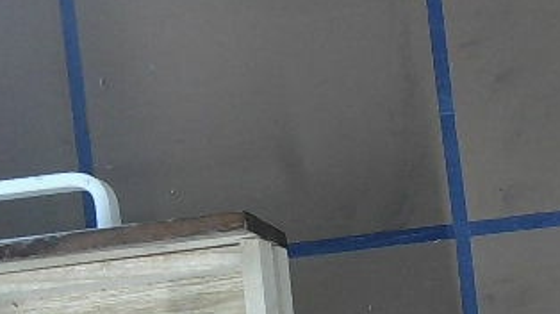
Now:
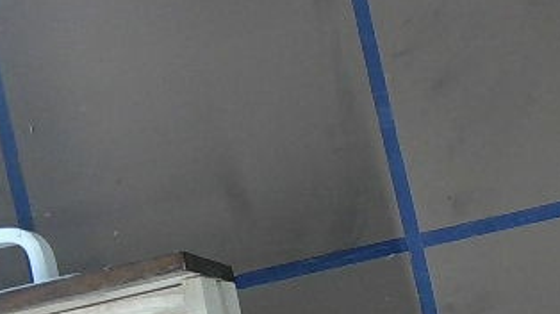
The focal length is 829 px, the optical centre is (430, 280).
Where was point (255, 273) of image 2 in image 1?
[302, 245]
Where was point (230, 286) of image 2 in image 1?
[283, 252]
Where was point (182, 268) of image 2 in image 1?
[243, 227]
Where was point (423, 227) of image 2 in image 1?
[472, 216]
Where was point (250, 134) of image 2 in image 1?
[312, 109]
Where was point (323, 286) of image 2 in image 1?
[368, 264]
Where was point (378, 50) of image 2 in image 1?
[446, 39]
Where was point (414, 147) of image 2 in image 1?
[471, 137]
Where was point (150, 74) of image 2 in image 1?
[221, 40]
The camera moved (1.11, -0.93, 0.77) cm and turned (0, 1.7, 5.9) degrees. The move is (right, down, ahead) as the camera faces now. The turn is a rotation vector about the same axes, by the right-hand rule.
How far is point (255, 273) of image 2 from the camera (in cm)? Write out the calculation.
Same point in image 1: (302, 245)
Lens distortion: small
Without the rotation = (302, 245) rotated by (0, -1.7, -5.9) degrees = (274, 260)
Shift in x = 274 - 255 = 19 px
Pixels from centre = 274 - 430 = -156 px
Depth = (focal length × move right - pixels from centre × move ahead) / shift = (829 × 1.11 - (-156) × 0.77) / 19 = (920.19 - (-120.12)) / 19 = 1040.31 / 19 = 54.8 cm
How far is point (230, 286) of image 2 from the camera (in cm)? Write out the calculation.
Same point in image 1: (283, 252)
Lens distortion: small
Without the rotation = (283, 252) rotated by (0, -1.7, -5.9) degrees = (255, 268)
Shift in x = 255 - 230 = 25 px
Pixels from centre = 255 - 430 = -175 px
Depth = (focal length × move right - pixels from centre × move ahead) / shift = (829 × 1.11 - (-175) × 0.77) / 25 = (920.19 - (-134.75)) / 25 = 1054.94 / 25 = 42.2 cm
